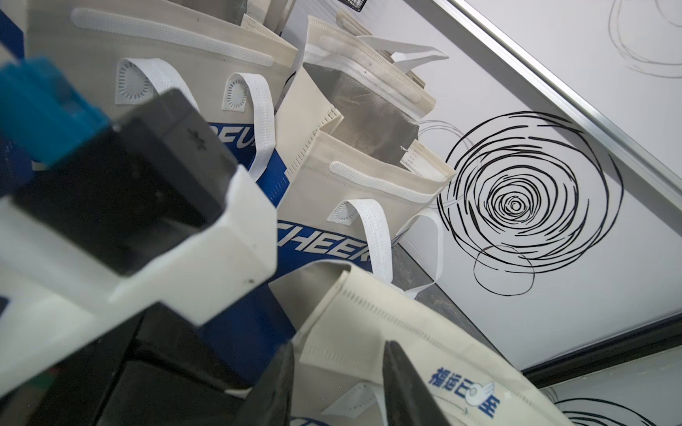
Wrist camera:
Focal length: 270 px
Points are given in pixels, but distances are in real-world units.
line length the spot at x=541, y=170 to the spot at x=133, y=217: 65 centimeters
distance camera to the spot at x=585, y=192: 50 centimeters
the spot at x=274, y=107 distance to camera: 27 centimeters
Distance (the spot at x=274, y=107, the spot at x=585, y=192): 58 centimeters
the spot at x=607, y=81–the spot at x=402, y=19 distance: 38 centimeters
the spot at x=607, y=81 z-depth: 44 centimeters
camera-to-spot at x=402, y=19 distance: 56 centimeters
